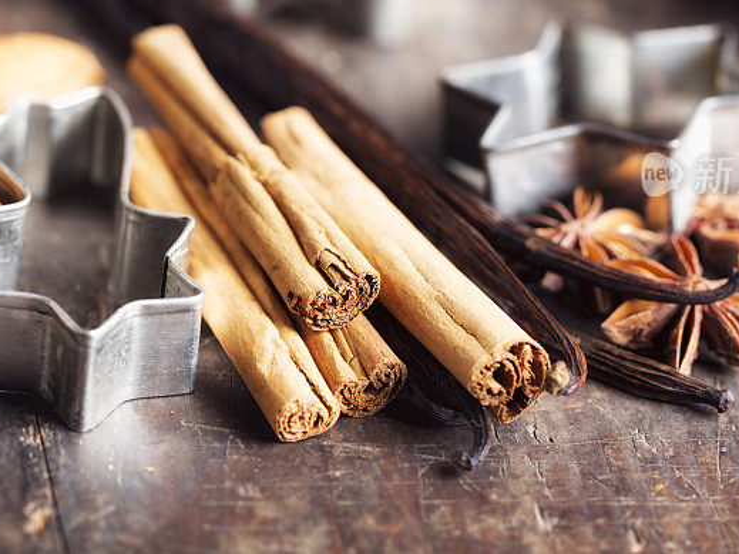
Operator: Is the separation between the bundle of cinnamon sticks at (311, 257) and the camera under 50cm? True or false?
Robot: True.
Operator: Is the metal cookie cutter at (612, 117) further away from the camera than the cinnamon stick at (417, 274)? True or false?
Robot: True.
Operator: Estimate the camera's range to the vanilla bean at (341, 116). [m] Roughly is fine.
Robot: The vanilla bean at (341, 116) sits about 0.32m away.
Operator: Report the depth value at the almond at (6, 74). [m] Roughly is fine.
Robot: About 0.31m from the camera.
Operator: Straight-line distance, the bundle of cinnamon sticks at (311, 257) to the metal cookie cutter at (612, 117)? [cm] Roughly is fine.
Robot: roughly 9cm
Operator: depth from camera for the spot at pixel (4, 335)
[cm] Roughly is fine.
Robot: 27cm or so.
